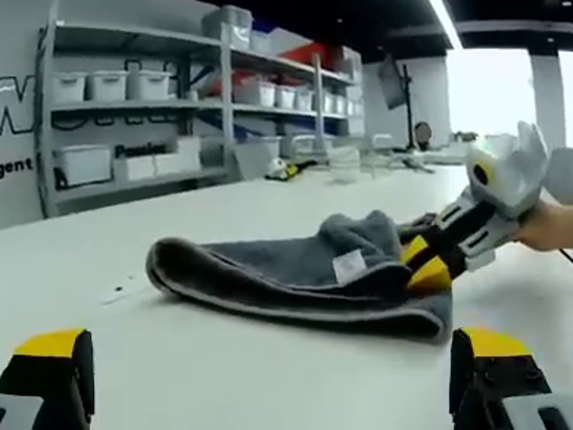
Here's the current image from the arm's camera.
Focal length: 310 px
Comparing the spot at (417,115) and the spot at (361,429), the more distant object is the spot at (417,115).
The spot at (361,429) and the spot at (433,393) are 6 centimeters apart.
Checking the spot at (201,8) against the spot at (302,121), the farther from the camera turns out to be the spot at (302,121).
The estimated depth of the spot at (187,296) from the camera is 32 centimeters.
The image puts the spot at (170,418) at a depth of 16 centimeters.
The image puts the spot at (433,393) at a depth of 17 centimeters.
